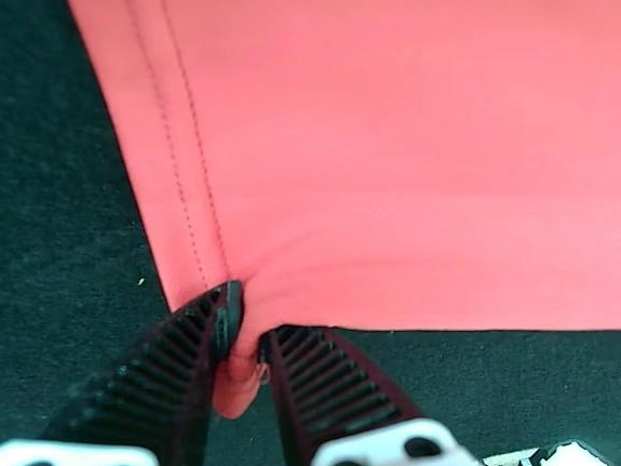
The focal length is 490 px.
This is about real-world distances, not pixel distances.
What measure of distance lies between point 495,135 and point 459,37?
37mm

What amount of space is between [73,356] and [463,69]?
16.8cm

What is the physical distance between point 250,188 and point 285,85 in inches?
1.39

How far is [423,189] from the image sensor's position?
174mm

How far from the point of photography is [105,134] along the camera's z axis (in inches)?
5.58

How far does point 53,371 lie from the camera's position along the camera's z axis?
181 mm

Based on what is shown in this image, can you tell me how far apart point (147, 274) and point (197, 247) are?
2.0cm

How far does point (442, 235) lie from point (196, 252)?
0.295 ft

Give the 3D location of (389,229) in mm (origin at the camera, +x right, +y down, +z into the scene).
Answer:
(28, -1, 178)

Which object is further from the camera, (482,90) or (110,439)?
(482,90)

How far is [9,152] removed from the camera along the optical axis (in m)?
0.138

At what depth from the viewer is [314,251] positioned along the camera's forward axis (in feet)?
0.567

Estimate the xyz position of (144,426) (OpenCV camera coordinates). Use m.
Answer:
(-0.030, 0.034, 0.087)

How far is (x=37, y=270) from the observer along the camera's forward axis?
15.8 cm

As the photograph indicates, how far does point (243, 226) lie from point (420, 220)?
6.4 centimetres

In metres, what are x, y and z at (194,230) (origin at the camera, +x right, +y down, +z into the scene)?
(-0.039, -0.001, 0.164)

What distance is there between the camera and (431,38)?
15.1 centimetres

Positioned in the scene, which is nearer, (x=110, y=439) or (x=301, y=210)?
(x=110, y=439)

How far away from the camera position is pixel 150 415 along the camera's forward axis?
89mm

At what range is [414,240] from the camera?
0.183 meters

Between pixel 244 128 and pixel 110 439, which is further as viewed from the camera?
pixel 244 128
